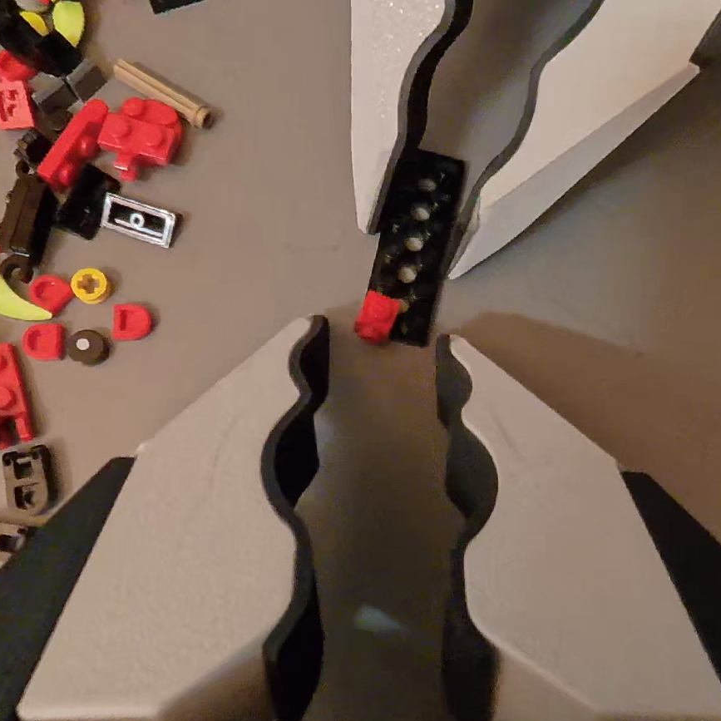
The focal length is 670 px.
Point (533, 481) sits 0.090m from the camera.
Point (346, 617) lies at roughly 0.141m from the camera.
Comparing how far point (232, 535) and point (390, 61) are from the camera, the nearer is point (232, 535).
